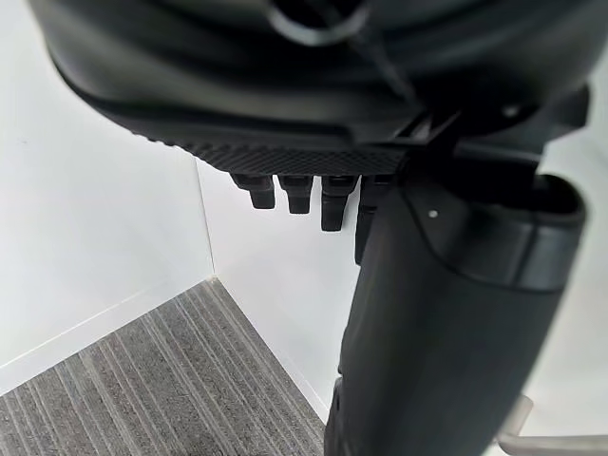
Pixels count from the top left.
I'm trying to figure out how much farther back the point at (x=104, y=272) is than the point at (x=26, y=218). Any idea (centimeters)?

13.6

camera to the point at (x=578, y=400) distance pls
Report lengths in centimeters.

12.0

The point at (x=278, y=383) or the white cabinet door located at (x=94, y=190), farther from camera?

point at (x=278, y=383)

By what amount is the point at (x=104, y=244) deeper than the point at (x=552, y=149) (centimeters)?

30.2

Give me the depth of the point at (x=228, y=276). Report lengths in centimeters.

56.0

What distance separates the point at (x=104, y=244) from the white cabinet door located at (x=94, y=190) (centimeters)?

10.0

